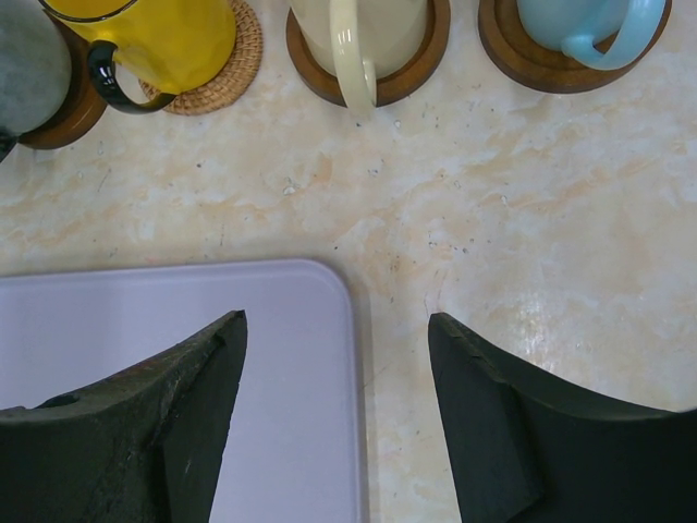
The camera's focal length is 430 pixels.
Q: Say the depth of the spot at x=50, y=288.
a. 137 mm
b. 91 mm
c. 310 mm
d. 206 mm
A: c
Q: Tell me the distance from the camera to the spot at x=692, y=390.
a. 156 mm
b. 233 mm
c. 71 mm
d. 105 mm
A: b
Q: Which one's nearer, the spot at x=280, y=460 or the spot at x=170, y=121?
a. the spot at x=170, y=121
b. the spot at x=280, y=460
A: b
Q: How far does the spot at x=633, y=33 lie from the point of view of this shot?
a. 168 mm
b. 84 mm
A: a
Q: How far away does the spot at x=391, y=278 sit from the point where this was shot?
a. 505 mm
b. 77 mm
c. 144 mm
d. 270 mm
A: d
